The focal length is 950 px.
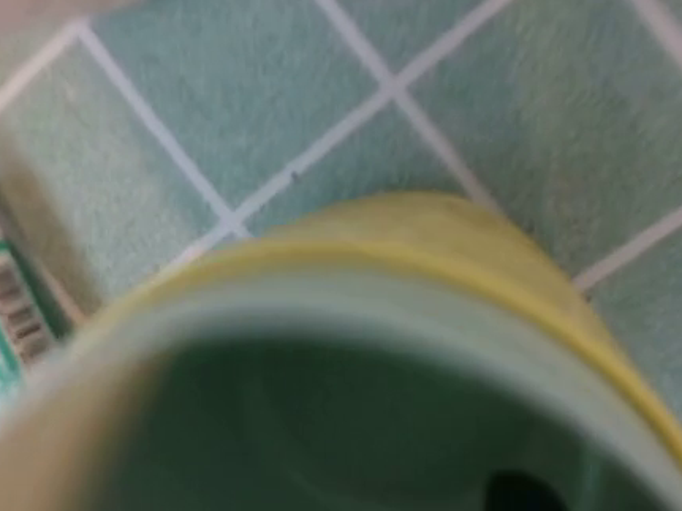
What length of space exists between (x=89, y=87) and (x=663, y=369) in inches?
4.90

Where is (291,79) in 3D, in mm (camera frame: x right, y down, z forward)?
(-9, -34, 185)

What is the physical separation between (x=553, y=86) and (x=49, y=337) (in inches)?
4.40

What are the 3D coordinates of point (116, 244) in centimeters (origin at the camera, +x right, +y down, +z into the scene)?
(-4.7, -0.2, 19.9)

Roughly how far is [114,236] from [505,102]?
0.083 metres

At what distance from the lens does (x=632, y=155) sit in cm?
17.8

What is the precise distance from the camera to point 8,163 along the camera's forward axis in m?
0.197

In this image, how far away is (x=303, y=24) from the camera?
182mm

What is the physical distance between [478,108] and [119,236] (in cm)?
7.8

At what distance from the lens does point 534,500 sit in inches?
4.10

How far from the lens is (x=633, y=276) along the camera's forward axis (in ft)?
0.608

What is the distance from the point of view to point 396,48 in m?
0.181

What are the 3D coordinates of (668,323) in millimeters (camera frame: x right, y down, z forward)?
(61, 13, 185)

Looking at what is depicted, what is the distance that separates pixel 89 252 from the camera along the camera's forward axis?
0.654ft

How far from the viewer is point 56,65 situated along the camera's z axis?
191mm

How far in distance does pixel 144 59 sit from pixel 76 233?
4.0 cm

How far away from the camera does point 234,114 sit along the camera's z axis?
0.188 m

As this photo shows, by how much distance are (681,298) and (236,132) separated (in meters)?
0.090
